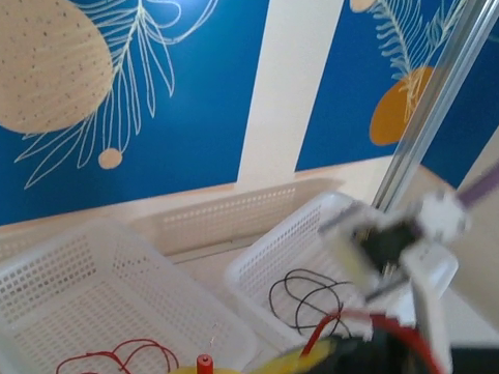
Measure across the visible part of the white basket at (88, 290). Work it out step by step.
Physical size ≈ 26.8 cm
Edge pixels: (2, 373), (193, 281)
Size in the image = √((193 - 2)² + (373 - 281)²) = 212 px
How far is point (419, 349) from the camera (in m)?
0.16
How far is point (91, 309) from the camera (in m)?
0.66
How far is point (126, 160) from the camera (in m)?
0.62
